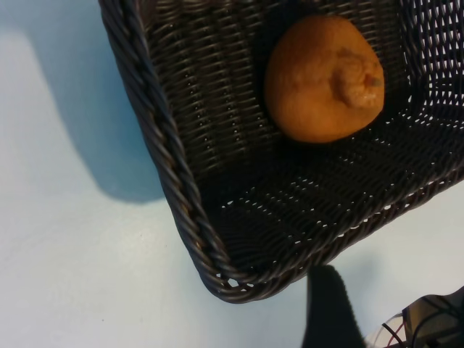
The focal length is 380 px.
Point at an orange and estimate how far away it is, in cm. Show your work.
Position in the image: (322, 80)
Edge pixels: (287, 31), (355, 132)
Apparent size = √((355 − 287)² + (132 − 31)²) = 122 px
Physical size ≈ 7.9 cm
Distance = focal length × physical size / apparent size = 380 × 7.9 / 122 = 24.6 cm
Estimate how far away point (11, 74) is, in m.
0.188
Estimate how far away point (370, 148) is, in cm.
27.2
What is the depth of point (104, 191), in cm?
22.4
